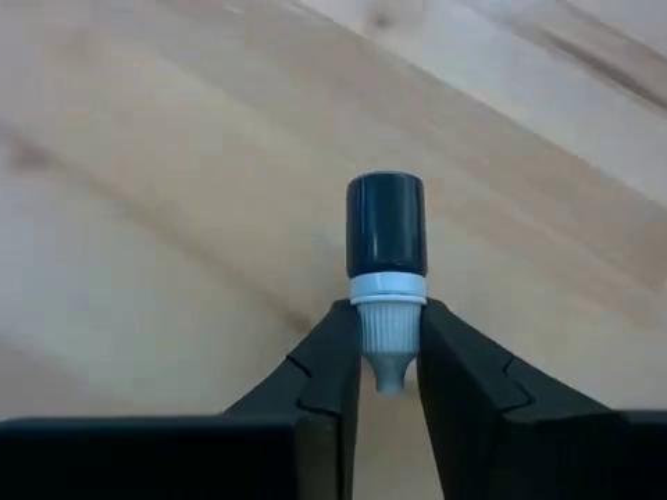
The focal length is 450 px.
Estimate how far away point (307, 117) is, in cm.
14.4
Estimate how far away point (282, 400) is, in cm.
6.1
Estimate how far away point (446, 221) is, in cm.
14.1
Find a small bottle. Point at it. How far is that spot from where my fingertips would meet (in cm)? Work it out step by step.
Where the fingertips would meet: pixel (397, 324), depth ≈ 10.9 cm
Small bottle: pixel (385, 193), depth ≈ 10.2 cm
Ahead = object depth − fingertip depth = 10.2 − 10.9 = -0.7 cm
Right of the fingertips ≈ -0.3 cm
Down from the fingertips ≈ -3.0 cm
Distance = √(ahead² + right² + down²) = √((-0.7)² + (-0.3)² + (-3.0)²) = 3.1 cm
